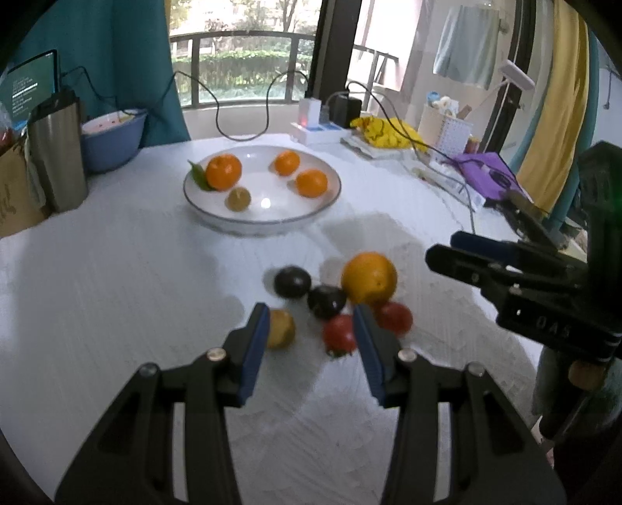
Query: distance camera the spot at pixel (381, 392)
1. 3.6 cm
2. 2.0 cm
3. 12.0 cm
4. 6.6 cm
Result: 4.
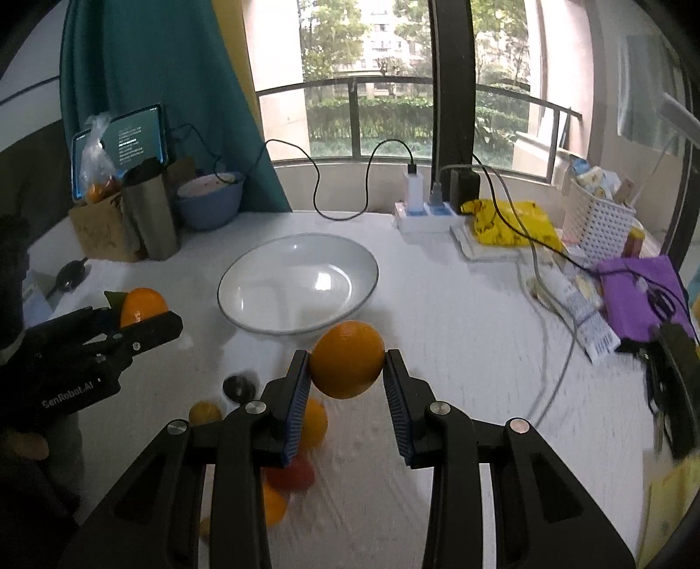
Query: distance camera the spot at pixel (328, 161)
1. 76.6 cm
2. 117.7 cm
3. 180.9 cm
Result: 3.
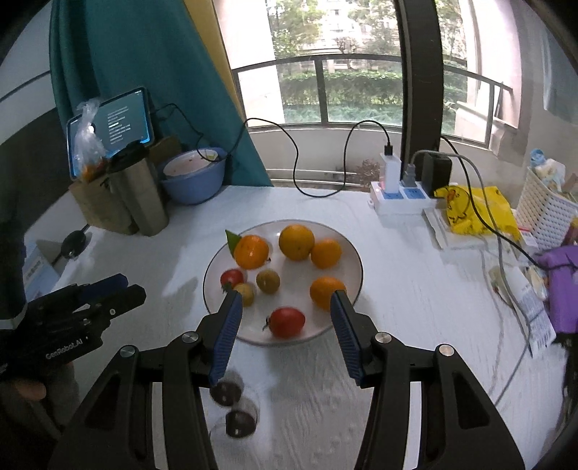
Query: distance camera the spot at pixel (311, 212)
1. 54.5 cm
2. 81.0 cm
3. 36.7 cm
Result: 3.
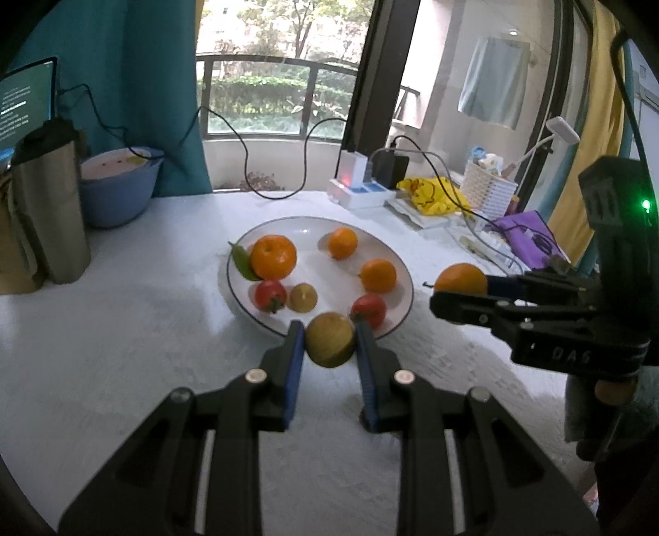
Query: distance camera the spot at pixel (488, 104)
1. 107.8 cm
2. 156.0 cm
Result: 1.
